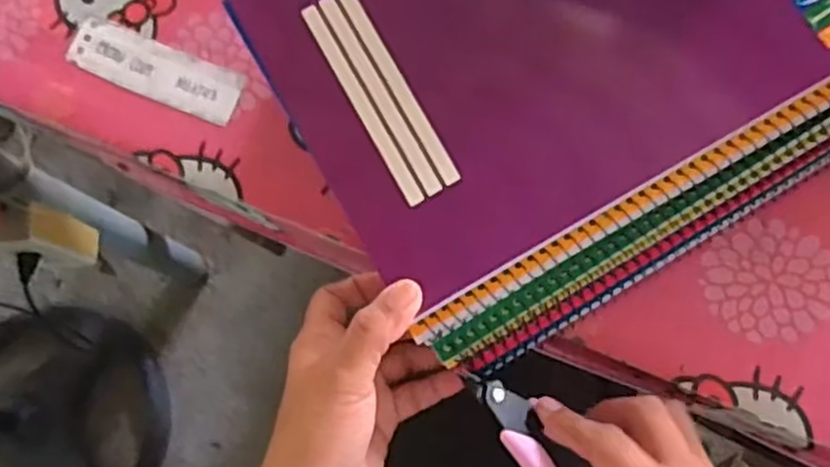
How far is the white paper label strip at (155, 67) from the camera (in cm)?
41.5
